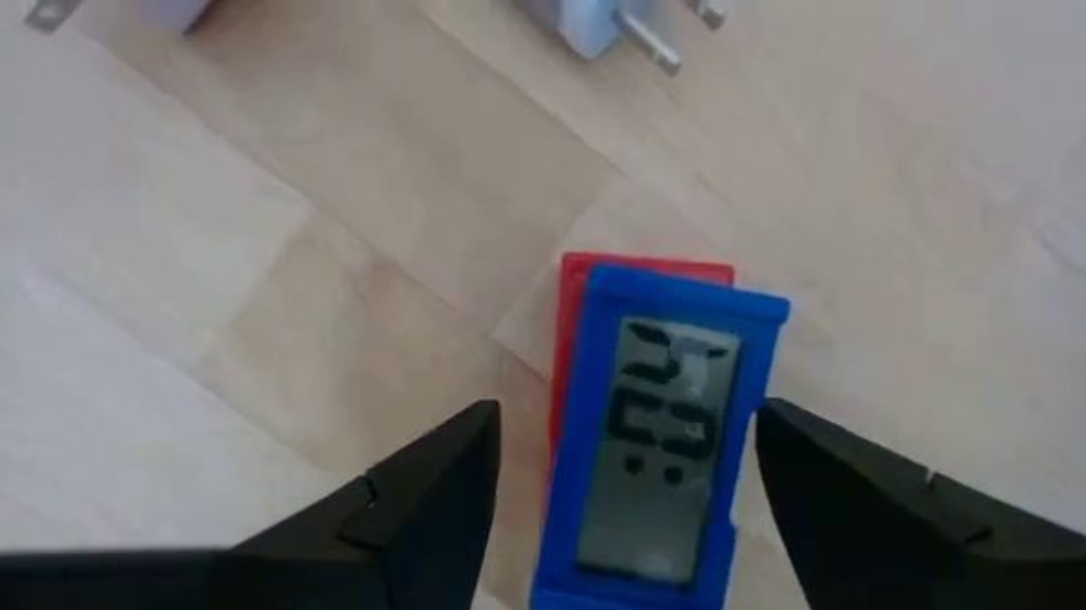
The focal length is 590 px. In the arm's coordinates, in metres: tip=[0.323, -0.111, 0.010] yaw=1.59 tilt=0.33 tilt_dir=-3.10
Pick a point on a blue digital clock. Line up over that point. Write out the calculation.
Blue digital clock: pixel (678, 335)
Going straight down, the gripper lands at: (637, 424)
Offset right in the picture: about 0.006 m
Offset up in the picture: about 0.017 m
Picture right, in the arm's axes = (cos(yaw), sin(yaw)) = (cos(1.59), sin(1.59)) = (-0.019, 1.000)
Picture up, in the arm's axes = (-sin(yaw), cos(yaw)) = (-1.000, -0.019)
Move = offset right * picture right + offset up * picture up = 0.006 * (-0.019, 1.000) + 0.017 * (-1.000, -0.019) = (-0.017, 0.006) m
Goal = tip + move = (0.323, -0.111) + (-0.017, 0.006) = (0.306, -0.105) m
Distance to move = sqrt((-0.017)^2 + 0.006^2) = 0.018 m
Lined up to begin with (within 0.02 m)? 0.018 < 0.02, so yes
